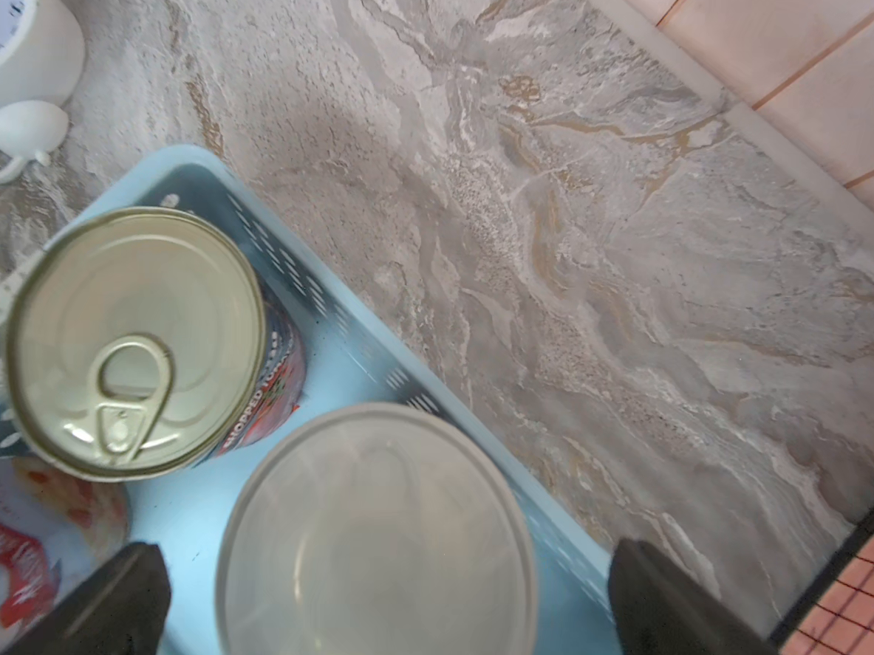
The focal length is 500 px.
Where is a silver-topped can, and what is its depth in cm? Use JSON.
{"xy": [152, 357], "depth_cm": 14.5}
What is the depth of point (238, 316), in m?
0.150
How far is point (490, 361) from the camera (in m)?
0.257
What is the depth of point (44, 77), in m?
0.262
